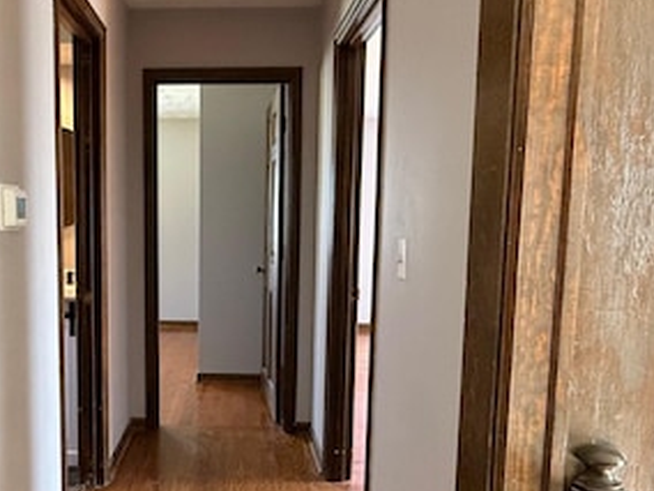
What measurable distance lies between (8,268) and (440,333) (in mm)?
1114

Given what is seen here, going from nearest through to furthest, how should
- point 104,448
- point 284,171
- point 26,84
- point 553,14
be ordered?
point 553,14
point 26,84
point 104,448
point 284,171

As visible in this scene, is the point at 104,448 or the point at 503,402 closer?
the point at 503,402

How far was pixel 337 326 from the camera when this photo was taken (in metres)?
3.07

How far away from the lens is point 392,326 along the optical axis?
1.93 metres

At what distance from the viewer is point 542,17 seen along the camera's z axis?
886mm

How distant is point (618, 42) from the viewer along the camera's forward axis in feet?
2.95

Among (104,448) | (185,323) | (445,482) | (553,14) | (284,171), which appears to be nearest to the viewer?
(553,14)

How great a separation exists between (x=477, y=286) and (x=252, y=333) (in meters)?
4.04

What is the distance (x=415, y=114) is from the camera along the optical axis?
176cm

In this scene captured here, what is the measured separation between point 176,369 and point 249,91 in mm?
2347

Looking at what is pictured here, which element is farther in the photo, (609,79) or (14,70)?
(14,70)

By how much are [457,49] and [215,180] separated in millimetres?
3538

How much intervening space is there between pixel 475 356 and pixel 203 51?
3.02 metres

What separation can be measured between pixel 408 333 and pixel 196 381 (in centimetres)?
340

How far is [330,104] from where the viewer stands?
3.20 m

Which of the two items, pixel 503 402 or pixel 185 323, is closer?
pixel 503 402

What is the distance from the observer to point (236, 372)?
4919mm

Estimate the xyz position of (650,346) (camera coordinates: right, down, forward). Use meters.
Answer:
(0.41, 0.14, 0.93)

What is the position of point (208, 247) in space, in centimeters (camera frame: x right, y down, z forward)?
(-94, 3, 478)

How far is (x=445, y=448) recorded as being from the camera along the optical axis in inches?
56.3

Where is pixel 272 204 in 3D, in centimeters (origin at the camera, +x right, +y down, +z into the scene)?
(-40, -27, 433)

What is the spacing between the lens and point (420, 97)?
1.72 m
